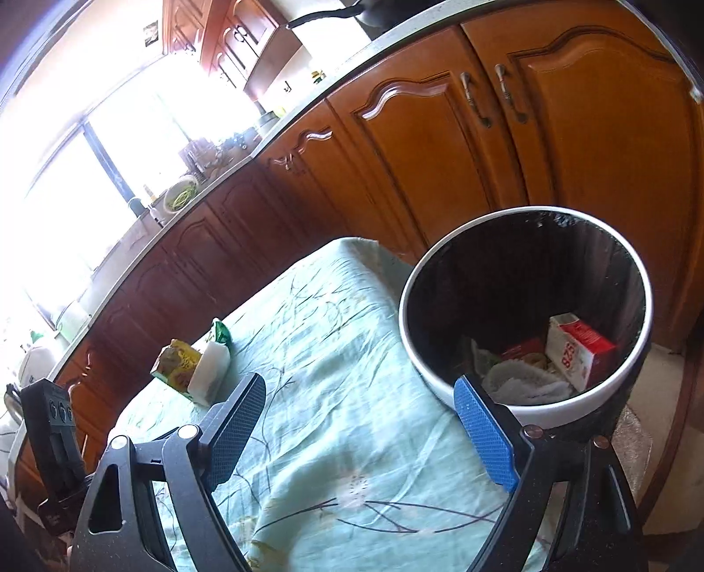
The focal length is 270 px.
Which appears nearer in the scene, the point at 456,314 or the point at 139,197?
the point at 456,314

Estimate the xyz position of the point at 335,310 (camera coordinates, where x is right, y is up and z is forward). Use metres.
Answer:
(-0.024, -0.009, 0.303)

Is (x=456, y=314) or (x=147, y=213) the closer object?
(x=456, y=314)

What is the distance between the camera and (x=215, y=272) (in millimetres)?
1375

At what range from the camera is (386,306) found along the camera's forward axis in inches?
10.74

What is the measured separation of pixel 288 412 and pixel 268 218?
142.4cm

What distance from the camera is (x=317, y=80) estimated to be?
43.90 inches

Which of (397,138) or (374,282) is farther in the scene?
(397,138)

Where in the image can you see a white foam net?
(523,383)

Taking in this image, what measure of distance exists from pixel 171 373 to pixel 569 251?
47.5 centimetres

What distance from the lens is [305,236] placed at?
1.607 meters

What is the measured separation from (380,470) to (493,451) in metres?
0.104

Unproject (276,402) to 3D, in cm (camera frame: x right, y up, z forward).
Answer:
(-8.0, -10.0, 24.8)

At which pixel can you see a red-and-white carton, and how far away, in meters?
(577, 352), 0.185 meters

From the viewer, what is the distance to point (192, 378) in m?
0.278

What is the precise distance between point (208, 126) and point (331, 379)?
2.279 meters

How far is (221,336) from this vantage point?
1.187ft

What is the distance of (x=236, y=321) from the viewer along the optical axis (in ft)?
1.473

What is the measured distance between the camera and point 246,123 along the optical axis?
4.753 feet
